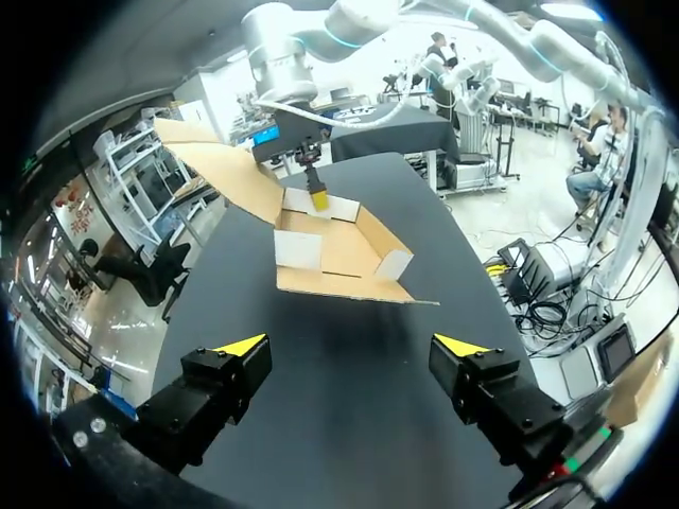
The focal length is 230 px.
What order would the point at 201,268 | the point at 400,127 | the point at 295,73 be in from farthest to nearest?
1. the point at 400,127
2. the point at 201,268
3. the point at 295,73

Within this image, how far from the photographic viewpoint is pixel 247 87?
3.186 metres

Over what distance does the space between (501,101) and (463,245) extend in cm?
221.4

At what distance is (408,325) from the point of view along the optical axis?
0.305 metres

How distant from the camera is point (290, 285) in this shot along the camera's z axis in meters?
0.176

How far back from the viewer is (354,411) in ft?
0.772

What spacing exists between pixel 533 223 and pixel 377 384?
1.853 meters

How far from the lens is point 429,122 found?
1.042 metres

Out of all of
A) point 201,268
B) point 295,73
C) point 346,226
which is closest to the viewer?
point 295,73

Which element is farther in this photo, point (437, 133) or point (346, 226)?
point (437, 133)

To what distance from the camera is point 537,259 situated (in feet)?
2.619

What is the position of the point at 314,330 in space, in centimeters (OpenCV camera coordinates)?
(-5.4, 10.7, 33.4)

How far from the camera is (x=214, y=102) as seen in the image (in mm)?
2945

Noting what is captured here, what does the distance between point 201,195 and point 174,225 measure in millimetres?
1666

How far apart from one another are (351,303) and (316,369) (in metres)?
0.119

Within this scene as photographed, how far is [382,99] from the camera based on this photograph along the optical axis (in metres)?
3.045

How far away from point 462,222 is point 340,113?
142.7 centimetres

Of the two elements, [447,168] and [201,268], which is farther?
[447,168]

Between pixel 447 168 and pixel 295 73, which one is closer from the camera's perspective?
pixel 295 73

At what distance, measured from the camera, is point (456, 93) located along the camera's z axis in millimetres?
1397

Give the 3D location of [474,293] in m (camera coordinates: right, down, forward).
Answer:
(0.196, 0.049, 0.308)

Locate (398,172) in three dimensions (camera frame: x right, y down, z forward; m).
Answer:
(0.151, -0.277, 0.637)

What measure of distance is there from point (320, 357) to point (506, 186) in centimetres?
212.1
